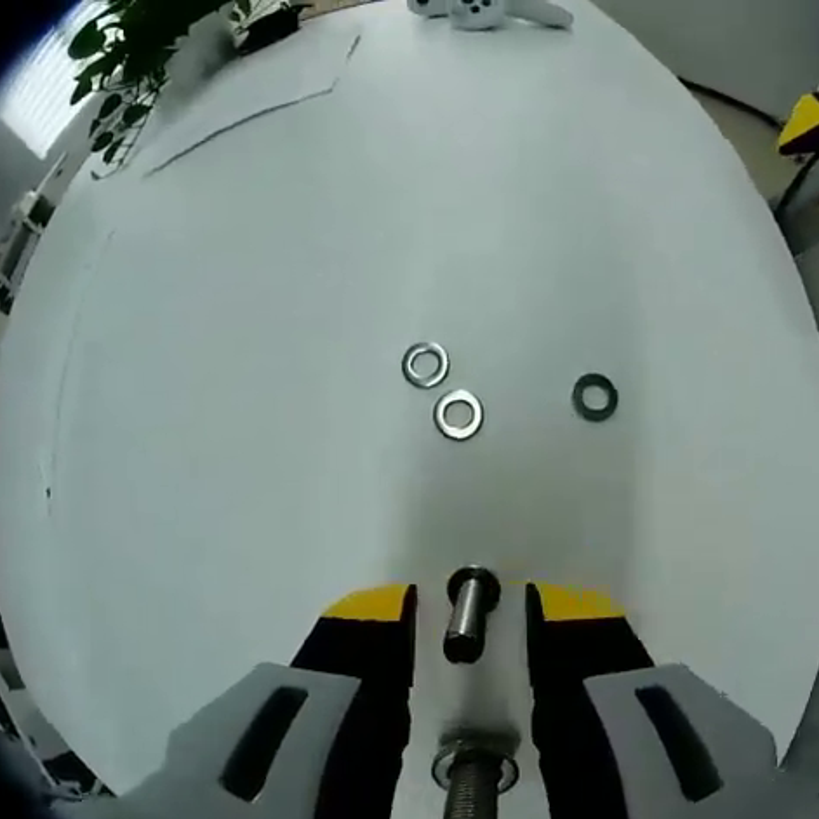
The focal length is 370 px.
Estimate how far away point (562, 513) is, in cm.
13.5
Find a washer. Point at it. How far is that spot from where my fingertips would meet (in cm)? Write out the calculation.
Where the fingertips would meet: at (454, 564), depth ≈ 12.4 cm
Washer: at (456, 433), depth ≈ 14.4 cm
Forward = object depth − fingertip depth = 14.4 − 12.4 = 2.0 cm
Right of the fingertips ≈ 0.0 cm
Down from the fingertips ≈ -4.6 cm
Distance = √(forward² + right² + down²) = √(2.0² + 0.0² + (-4.6)²) = 5.0 cm
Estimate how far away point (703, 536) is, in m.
0.128
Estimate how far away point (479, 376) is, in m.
0.147
